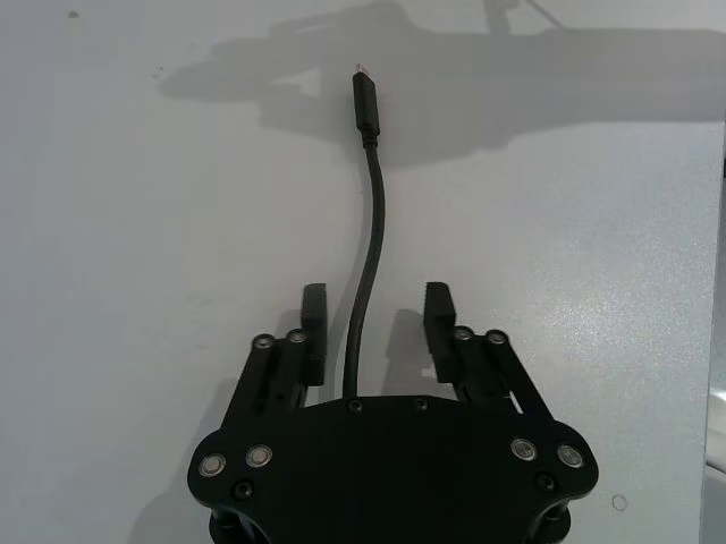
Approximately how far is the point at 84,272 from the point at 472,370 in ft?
0.592

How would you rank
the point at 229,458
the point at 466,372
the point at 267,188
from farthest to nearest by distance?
the point at 267,188
the point at 466,372
the point at 229,458

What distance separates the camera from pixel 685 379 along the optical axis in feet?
0.559

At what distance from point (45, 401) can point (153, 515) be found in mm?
68

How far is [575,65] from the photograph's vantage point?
233mm

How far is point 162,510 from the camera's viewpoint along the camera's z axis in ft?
0.533

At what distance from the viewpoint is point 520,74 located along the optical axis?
23.2 cm

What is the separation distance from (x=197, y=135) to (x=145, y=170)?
1.26 inches

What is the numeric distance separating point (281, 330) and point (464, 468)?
0.108 meters

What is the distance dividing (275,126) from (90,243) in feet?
0.350

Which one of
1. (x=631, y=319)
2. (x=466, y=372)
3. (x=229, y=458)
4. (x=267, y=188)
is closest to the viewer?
(x=229, y=458)

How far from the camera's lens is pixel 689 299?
0.599 feet

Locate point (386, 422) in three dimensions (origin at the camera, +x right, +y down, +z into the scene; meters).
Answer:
(0.006, 0.038, 0.113)

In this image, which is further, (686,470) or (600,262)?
(600,262)

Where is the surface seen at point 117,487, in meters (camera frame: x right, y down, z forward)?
(-0.092, 0.081, 0.167)

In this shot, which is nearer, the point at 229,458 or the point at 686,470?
the point at 229,458

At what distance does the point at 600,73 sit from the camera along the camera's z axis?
23.0 cm

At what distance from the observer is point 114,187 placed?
0.726 feet

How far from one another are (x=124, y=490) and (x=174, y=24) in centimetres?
25.0

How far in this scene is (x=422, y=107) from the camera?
0.228 meters

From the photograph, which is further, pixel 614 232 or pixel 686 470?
pixel 614 232

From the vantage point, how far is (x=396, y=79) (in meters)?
0.236

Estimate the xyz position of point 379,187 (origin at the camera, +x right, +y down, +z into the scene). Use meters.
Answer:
(0.008, -0.040, 0.204)
